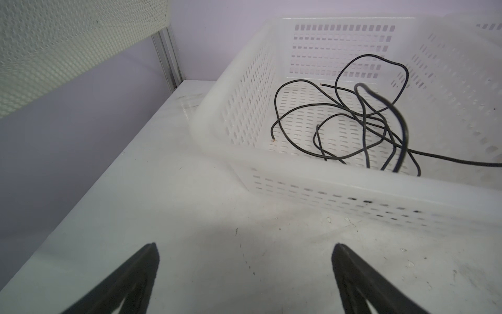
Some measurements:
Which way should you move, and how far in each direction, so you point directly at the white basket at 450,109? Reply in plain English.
Move the gripper 229 mm to the right and 42 mm up.
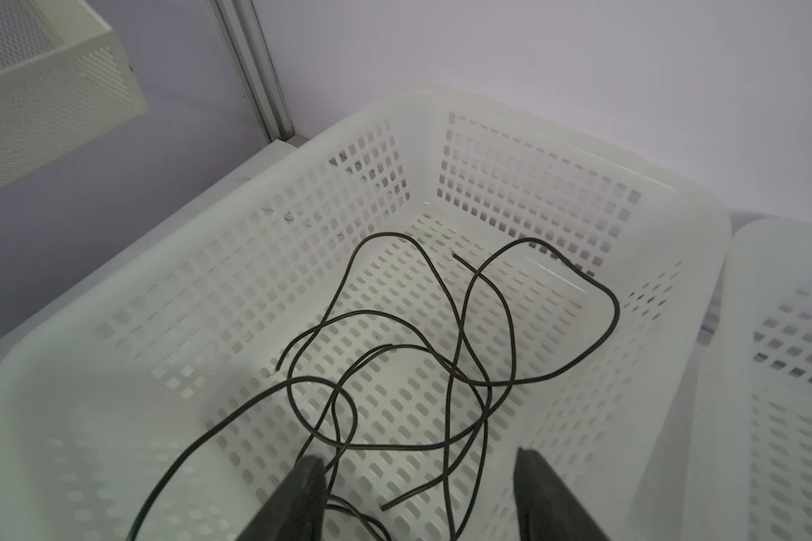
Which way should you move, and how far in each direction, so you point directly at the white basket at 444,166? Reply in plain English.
Move the gripper 31 mm to the right and 20 mm up.
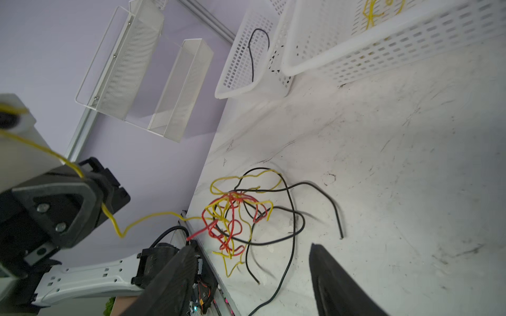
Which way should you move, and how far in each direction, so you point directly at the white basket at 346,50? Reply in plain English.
Move the gripper 108 mm to the right and 93 mm up.
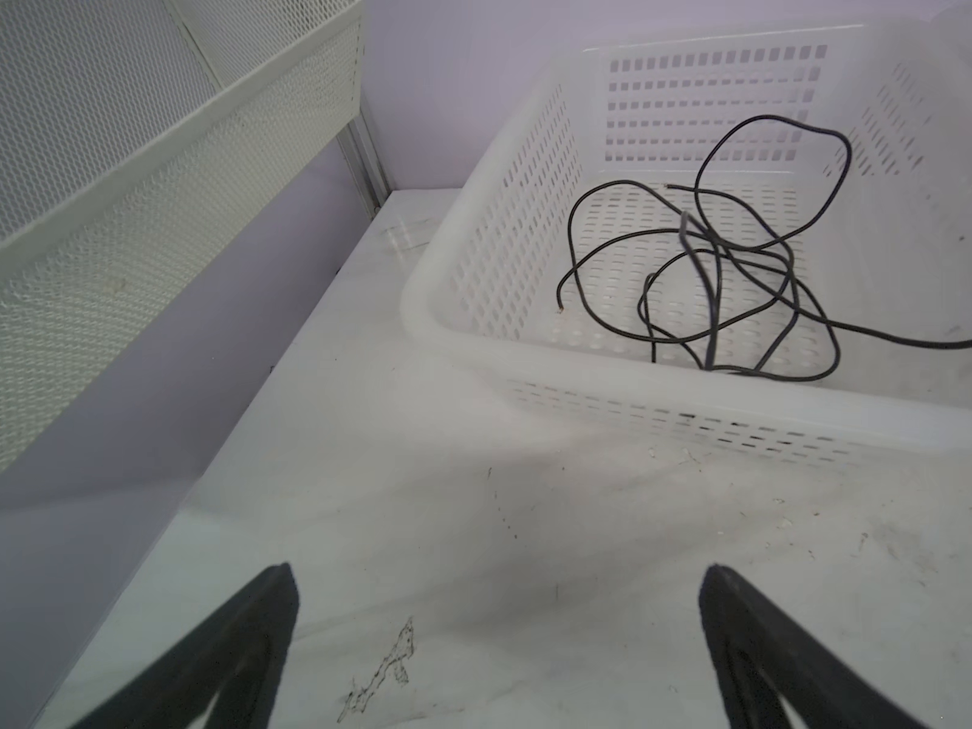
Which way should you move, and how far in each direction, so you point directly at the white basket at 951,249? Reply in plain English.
Move the gripper 214 mm to the right and 44 mm up.
